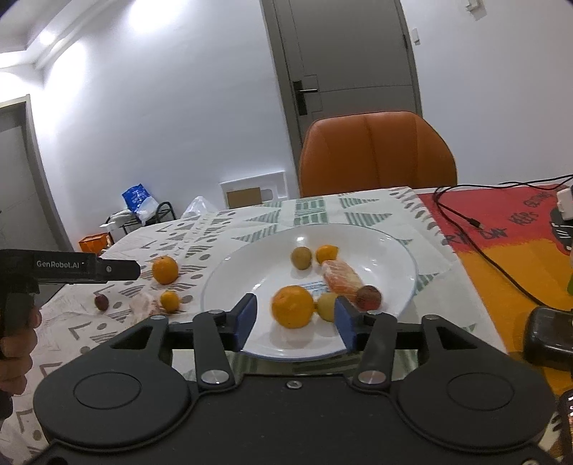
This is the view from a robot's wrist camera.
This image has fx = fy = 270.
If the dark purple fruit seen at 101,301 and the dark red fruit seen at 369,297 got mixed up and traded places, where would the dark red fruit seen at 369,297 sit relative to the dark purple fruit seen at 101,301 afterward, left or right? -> left
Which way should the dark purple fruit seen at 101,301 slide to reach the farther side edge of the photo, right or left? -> right
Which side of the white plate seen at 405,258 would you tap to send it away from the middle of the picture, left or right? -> left
